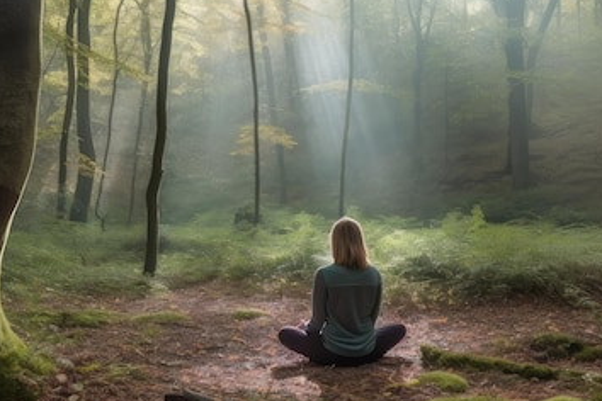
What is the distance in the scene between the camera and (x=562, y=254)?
8586 mm

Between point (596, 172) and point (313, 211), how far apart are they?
34.4 ft

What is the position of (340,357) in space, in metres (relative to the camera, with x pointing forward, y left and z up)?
(5.21, -0.39, -1.49)

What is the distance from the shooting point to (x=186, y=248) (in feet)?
49.0

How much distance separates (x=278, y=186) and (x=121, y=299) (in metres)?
17.1

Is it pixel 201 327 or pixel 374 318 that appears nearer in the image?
pixel 374 318

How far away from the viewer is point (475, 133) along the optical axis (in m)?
24.5

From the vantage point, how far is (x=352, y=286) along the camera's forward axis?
16.8 ft

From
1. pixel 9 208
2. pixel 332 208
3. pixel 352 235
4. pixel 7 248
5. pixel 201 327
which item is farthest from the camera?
pixel 332 208

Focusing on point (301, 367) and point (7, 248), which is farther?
point (7, 248)

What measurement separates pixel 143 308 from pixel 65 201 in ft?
28.1

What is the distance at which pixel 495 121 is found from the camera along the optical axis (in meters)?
24.6

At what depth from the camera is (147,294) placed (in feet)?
32.3

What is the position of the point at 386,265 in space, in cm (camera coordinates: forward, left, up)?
(963, -153, -115)

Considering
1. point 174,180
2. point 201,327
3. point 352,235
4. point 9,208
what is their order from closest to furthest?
point 9,208 → point 352,235 → point 201,327 → point 174,180

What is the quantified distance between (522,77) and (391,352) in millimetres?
13257

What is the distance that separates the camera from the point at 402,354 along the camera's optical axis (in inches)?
231

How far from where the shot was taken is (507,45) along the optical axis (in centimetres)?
1827

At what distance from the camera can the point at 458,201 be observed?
761 inches

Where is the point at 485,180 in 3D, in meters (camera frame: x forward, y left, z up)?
(20.48, -7.08, 0.76)

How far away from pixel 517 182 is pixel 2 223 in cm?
1767

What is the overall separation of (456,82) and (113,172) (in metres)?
18.7
